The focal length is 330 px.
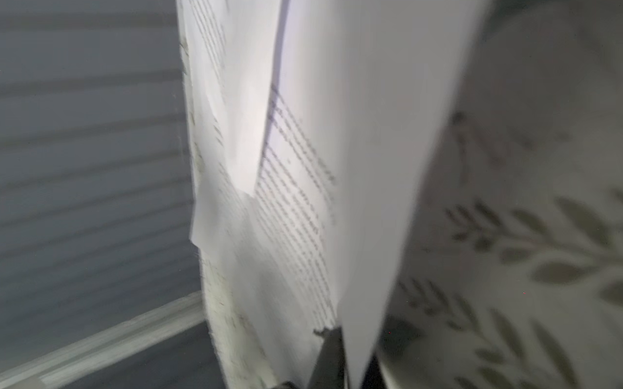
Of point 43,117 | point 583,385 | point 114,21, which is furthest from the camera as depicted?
point 43,117

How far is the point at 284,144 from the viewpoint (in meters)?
0.112

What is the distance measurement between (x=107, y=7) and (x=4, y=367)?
674mm

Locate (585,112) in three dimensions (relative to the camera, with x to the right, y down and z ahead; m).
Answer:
(0.031, -0.009, 0.034)

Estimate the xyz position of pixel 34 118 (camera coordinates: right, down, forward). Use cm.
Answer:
(-24.1, -6.5, 31.7)

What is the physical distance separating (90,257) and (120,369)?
34.5 centimetres

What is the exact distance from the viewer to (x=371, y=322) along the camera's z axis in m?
0.091

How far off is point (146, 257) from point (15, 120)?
317 mm

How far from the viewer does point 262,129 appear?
12.4 cm

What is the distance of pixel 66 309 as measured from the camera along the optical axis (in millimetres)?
599

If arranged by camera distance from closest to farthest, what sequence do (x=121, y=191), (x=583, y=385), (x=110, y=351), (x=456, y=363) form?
1. (x=583, y=385)
2. (x=456, y=363)
3. (x=121, y=191)
4. (x=110, y=351)

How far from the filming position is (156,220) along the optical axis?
52.0 centimetres

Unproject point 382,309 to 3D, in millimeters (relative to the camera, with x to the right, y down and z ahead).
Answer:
(19, 27, 86)

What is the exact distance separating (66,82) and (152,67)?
0.066 m

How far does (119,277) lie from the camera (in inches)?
23.62

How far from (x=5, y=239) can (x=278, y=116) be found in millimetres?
457

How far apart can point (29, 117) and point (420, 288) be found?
14.59 inches

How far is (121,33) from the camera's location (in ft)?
0.939

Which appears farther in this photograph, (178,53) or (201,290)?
(201,290)

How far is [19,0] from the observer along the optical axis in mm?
241

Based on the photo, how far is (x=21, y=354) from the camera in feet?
2.127

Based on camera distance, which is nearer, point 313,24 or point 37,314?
point 313,24

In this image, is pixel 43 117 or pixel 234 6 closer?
pixel 234 6
